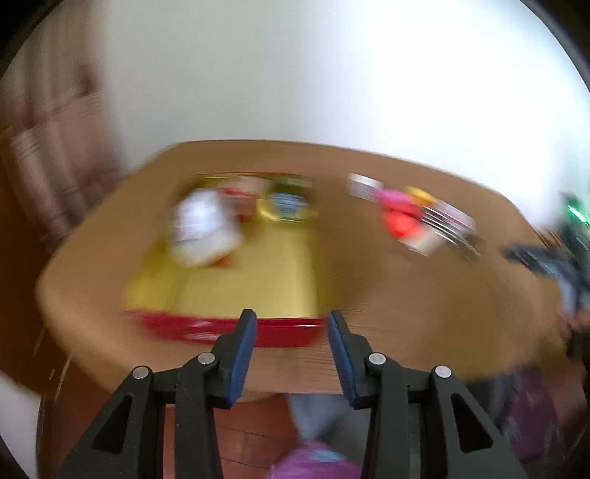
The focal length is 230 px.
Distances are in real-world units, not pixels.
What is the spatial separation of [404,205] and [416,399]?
1.193 ft

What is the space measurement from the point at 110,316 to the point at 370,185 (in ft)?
1.47

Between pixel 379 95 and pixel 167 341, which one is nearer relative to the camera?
pixel 167 341

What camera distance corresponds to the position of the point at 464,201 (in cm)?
42.2

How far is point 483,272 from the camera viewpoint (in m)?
0.27

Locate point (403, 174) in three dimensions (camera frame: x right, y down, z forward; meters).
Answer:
(0.265, -0.183, 0.479)

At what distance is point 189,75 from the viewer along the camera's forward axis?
1.419 feet

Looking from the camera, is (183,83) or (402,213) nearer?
(402,213)

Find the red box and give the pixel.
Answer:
(228, 328)

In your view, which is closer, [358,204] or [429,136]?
[358,204]

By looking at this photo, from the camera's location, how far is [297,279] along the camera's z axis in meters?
0.27

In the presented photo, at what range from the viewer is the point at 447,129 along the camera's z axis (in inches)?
18.24

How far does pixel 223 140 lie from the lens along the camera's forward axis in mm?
586

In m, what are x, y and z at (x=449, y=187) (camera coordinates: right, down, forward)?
(0.395, -0.161, 0.462)

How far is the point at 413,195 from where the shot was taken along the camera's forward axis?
1.270ft

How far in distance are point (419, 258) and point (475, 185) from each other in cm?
45.9

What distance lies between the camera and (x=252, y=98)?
0.49 m

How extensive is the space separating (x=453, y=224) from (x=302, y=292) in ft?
1.06
